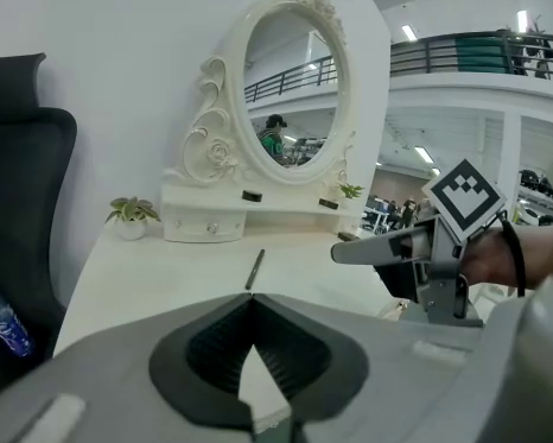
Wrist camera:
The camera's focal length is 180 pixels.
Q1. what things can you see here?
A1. vanity table with mirror, small plants, black chair, dark stick-like object, gripper with a square marker, railing

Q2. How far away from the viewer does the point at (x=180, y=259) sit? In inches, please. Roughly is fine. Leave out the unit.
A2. 11

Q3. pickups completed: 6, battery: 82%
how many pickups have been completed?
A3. 6 pickups

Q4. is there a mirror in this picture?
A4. yes, an oval one

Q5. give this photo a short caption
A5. a gripper's view of a white vanity table

